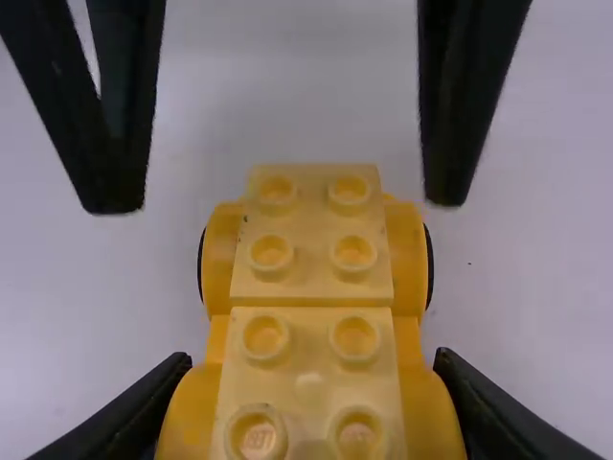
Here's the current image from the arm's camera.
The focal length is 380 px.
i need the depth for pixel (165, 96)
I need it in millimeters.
187 mm.
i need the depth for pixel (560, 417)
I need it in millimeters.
94 mm.
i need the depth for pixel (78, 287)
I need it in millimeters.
126 mm.
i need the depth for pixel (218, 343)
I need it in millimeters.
85 mm.
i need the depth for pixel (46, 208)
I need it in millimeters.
148 mm.
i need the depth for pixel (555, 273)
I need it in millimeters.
117 mm.
